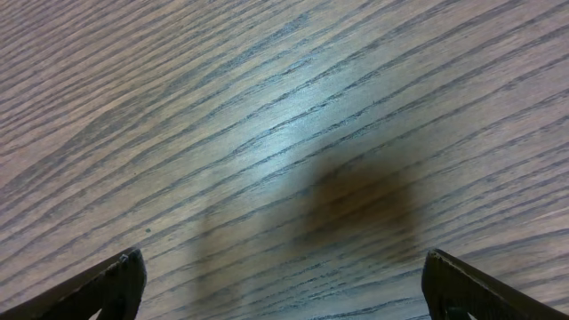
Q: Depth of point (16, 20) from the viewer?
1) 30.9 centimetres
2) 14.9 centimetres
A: 2
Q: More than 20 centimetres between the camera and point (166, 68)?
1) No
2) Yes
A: 1
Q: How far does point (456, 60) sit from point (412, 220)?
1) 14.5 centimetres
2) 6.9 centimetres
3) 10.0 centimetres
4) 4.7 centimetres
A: 2
